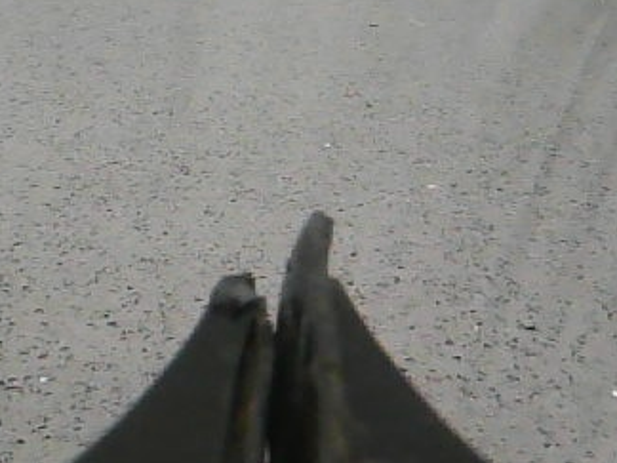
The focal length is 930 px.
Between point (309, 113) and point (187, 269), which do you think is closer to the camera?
point (187, 269)

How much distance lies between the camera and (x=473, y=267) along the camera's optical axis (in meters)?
0.33

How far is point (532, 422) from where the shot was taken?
261mm

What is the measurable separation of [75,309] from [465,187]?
0.581 feet

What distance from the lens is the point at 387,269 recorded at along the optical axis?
0.32 metres

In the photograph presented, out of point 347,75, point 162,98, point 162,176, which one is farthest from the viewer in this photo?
point 347,75

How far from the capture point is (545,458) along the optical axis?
24.8 cm

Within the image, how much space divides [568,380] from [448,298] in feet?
0.16

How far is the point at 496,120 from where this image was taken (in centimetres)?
46.5

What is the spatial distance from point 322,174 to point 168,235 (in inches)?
3.31

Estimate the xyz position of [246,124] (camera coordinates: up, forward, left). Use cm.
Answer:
(4.9, 42.7, 2.9)

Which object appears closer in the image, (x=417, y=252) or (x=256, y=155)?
(x=417, y=252)

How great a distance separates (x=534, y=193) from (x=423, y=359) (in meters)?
0.14

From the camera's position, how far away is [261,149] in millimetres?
405

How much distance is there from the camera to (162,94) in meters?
0.46

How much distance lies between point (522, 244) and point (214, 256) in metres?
0.12

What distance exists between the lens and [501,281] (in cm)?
32.5

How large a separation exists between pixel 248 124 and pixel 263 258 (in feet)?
0.40

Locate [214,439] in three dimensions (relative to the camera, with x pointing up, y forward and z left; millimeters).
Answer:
(-17, 80, 8)

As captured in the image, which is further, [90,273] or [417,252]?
[417,252]

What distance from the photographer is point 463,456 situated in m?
0.08

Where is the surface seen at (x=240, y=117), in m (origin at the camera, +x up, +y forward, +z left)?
(0.054, 0.436, 0.032)

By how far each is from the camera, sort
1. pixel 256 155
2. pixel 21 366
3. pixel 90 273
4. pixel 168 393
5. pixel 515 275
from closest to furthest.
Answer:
1. pixel 168 393
2. pixel 21 366
3. pixel 90 273
4. pixel 515 275
5. pixel 256 155
